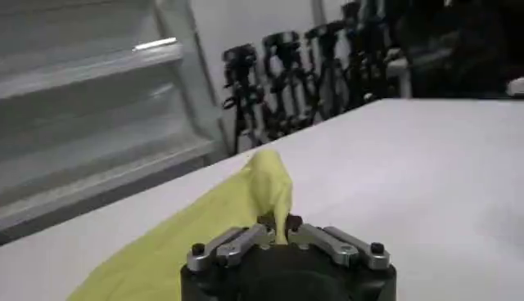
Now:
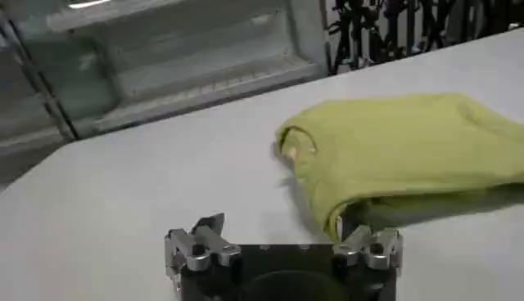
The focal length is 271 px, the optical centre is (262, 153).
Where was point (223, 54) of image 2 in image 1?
[114, 136]
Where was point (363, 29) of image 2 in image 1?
[255, 103]
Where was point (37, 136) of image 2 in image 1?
out of view
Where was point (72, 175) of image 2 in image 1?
out of view
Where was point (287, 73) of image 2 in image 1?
[186, 152]
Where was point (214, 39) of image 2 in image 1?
[102, 122]
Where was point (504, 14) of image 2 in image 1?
[359, 87]
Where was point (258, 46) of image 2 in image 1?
[154, 125]
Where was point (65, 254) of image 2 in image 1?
out of view
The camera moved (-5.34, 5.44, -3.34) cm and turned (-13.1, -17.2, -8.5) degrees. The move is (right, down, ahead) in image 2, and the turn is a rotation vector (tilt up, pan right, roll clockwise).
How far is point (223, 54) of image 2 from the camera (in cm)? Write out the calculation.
In image 1: (114, 136)
Lens distortion: small
With the camera's turn undone = (114, 136) rotated by (13.1, 17.2, 8.5) degrees = (211, 62)
Parallax in x = 211 - 223 = -12 px
Pixels from centre = 211 - 262 = -51 px
Depth = (focal length · move right - pixels from centre · move ahead) / parallax = (271 · (-5.34) - (-51) · (-3.34)) / (-12) = (-1447.14 - 170.34) / (-12) = -1617.48 / (-12) = 134.8 cm
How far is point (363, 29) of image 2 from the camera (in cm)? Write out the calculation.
In image 1: (255, 103)
Lens distortion: small
With the camera's turn undone = (255, 103) rotated by (13.1, 17.2, 8.5) degrees = (355, 37)
Parallax in x = 355 - 363 = -8 px, too small to triangulate
Depth ≈ 109.6 cm
